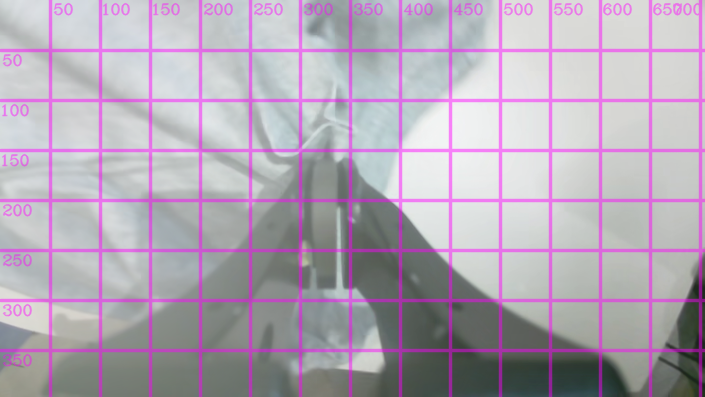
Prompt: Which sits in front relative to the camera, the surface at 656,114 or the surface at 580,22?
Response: the surface at 580,22

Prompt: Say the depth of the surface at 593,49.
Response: 19.9 centimetres

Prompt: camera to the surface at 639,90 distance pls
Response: 21.9 centimetres

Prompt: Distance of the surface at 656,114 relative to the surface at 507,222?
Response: 15.2 centimetres

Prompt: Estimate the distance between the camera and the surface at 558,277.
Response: 23.8 centimetres

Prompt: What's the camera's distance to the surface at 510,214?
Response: 21.0 centimetres

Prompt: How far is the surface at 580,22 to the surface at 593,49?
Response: 2.1 centimetres

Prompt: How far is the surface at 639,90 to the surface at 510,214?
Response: 13.6 centimetres

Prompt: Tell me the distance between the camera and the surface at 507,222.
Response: 21.0 centimetres

